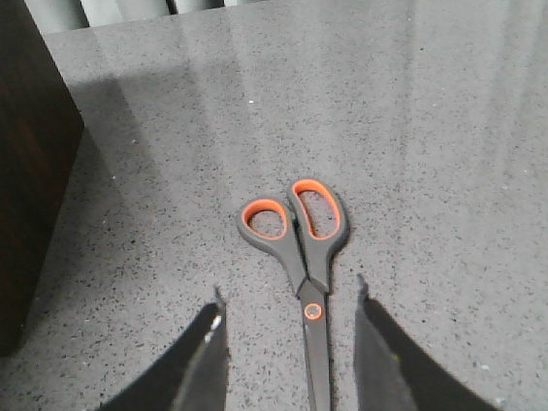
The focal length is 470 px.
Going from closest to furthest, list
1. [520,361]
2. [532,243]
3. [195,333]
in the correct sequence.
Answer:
[195,333], [520,361], [532,243]

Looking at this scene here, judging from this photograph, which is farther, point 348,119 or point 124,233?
point 348,119

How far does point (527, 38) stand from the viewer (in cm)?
49.5

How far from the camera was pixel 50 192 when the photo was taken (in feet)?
1.236

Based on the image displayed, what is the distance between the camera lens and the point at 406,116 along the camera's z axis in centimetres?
42.5

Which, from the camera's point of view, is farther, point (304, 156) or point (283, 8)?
point (283, 8)

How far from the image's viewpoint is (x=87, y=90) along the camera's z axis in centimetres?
53.3

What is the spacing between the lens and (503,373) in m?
0.250

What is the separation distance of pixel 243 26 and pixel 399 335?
0.574 metres

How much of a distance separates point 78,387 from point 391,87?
0.365 meters

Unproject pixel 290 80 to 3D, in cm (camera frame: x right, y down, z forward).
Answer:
(1.7, -13.0, 49.6)

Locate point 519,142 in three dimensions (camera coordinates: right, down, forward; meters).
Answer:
(0.198, -0.051, 0.380)

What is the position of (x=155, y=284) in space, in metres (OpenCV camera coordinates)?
(-0.080, 0.053, 0.325)

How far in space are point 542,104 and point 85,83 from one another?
46.8 cm

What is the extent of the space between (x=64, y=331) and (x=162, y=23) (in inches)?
18.13

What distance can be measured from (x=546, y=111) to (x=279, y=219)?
0.830 feet

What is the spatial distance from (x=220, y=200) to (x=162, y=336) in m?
0.121

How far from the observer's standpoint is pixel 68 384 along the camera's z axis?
0.921 ft

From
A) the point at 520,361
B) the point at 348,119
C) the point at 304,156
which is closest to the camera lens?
the point at 520,361

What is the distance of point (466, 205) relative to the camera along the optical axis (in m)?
0.340

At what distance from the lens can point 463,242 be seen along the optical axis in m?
0.316

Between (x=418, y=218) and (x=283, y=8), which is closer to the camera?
(x=418, y=218)

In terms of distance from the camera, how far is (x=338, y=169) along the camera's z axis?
38.6cm
